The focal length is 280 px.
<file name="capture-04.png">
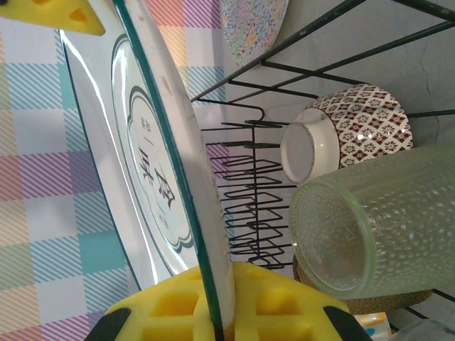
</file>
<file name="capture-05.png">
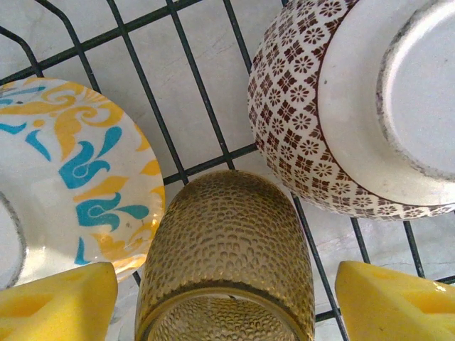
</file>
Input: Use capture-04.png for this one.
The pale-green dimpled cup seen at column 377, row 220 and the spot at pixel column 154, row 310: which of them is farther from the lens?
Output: pale-green dimpled cup seen at column 377, row 220
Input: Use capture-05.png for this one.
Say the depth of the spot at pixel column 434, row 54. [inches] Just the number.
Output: 2.9
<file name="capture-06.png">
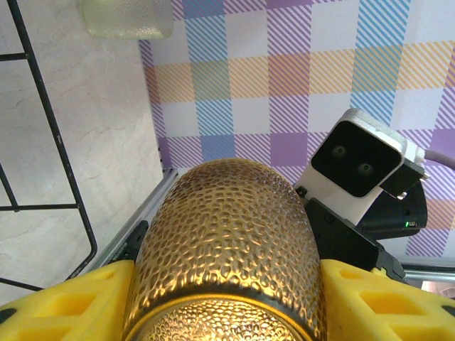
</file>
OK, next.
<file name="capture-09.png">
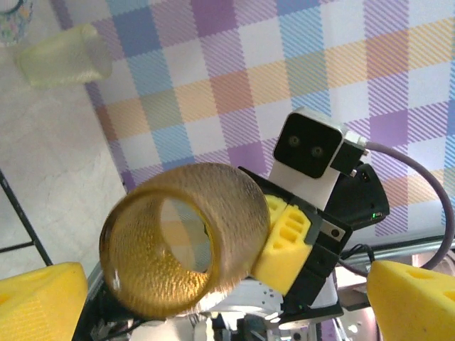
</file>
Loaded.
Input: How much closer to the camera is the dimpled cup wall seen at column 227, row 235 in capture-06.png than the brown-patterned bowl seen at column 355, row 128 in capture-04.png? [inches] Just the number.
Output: 5.0
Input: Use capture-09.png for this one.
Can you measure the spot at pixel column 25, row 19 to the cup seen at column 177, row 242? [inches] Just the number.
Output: 18.8
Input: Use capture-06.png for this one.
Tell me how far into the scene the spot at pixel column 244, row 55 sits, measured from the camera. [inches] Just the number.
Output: 24.0
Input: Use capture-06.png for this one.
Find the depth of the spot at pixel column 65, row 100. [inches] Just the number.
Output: 14.4
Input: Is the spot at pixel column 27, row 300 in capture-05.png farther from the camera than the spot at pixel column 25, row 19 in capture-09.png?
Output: No
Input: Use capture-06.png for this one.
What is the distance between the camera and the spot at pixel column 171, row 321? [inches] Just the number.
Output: 3.2
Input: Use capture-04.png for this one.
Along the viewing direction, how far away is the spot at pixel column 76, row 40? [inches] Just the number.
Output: 6.1
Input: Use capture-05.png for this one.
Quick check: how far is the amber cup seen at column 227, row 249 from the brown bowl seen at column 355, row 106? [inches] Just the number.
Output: 2.2
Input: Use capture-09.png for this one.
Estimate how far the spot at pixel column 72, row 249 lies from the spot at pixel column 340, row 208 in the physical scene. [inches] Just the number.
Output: 16.1
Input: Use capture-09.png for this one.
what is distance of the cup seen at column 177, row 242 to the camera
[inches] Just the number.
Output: 5.0
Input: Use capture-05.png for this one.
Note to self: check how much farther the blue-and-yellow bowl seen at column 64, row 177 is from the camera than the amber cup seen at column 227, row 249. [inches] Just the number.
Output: 0.9
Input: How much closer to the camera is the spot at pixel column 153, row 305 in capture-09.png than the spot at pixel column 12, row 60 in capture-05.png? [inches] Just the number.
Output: 2.5
